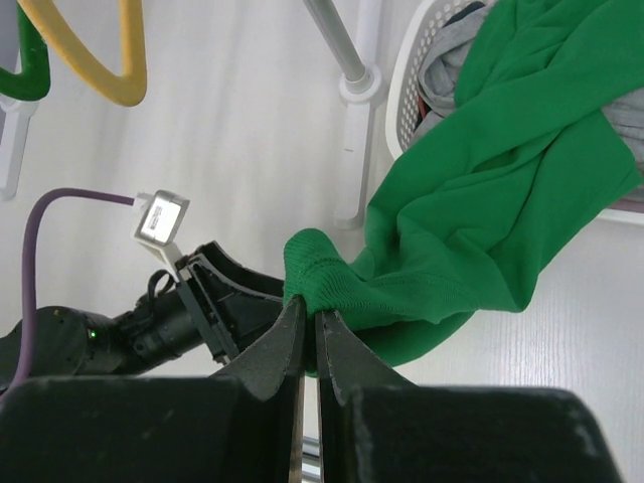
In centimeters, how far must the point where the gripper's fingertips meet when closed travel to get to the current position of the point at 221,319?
17.5

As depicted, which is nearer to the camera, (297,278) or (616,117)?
(297,278)

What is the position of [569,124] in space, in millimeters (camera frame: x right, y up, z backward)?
(197, 96, -311)

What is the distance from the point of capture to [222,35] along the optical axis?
1.964 ft

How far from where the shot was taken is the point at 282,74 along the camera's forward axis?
0.555 metres

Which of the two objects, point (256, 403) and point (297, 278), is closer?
point (256, 403)

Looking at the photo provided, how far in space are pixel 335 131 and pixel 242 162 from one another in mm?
138

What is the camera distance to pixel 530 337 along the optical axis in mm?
409

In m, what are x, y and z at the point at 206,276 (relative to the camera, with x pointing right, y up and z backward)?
(-0.091, -0.025, -0.311)

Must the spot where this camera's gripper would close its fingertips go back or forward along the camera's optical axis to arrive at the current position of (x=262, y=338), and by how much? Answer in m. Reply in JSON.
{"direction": "back", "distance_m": 0.052}

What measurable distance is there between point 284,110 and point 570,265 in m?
0.398

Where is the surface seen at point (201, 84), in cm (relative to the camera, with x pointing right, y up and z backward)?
(-18.2, 24.4, -59.5)

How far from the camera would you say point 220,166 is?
56.0 centimetres

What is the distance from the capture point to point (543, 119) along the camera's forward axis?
1.017 feet

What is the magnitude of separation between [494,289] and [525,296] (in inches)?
1.32

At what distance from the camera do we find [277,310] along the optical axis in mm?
318

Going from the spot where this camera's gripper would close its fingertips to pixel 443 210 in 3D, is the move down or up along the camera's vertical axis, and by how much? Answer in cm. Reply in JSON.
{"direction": "up", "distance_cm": 4.8}

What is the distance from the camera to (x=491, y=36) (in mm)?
378

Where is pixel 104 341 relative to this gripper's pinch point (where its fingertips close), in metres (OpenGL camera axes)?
(-0.157, -0.051, -0.139)

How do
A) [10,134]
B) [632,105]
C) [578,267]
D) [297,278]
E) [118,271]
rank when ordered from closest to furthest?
1. [297,278]
2. [632,105]
3. [578,267]
4. [118,271]
5. [10,134]

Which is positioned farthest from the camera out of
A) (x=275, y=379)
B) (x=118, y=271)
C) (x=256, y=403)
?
(x=118, y=271)

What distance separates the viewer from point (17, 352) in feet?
0.845

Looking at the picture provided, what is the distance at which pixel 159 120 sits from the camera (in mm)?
609

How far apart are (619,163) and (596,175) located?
18mm

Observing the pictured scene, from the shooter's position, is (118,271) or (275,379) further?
(118,271)

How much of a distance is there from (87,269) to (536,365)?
626 millimetres

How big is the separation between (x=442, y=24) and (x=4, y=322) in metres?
0.784
